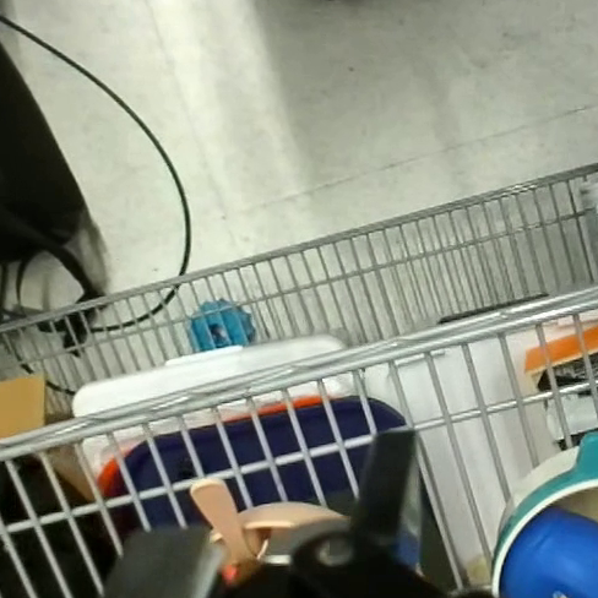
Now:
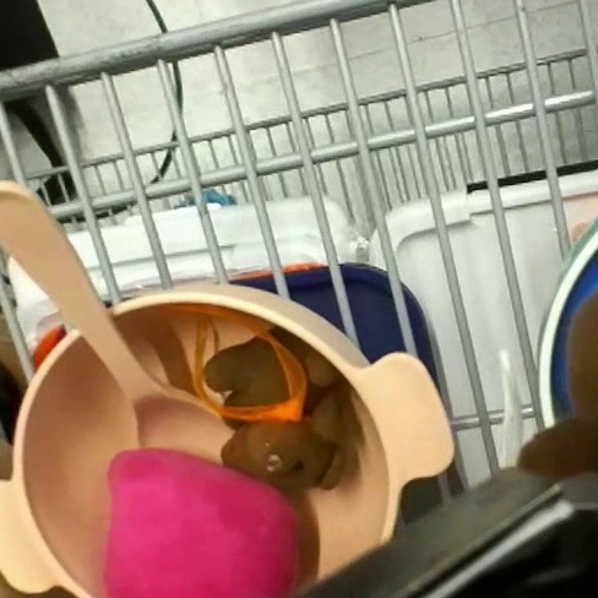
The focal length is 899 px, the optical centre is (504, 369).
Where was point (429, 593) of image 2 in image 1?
on the gripper
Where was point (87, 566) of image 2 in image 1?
out of view
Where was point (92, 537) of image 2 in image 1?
out of view
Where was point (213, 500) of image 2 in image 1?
out of view
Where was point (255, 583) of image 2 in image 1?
out of view
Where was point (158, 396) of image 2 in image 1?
out of view
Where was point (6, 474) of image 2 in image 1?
out of view
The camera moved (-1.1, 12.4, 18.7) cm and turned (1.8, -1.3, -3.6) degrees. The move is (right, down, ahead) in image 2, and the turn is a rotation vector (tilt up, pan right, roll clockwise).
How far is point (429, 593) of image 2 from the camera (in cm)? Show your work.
In image 1: it moves with the camera, so can't triangulate
Depth ≈ 10.3 cm
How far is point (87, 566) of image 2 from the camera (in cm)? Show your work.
In image 1: out of view, so can't triangulate
Depth ≈ 29.1 cm
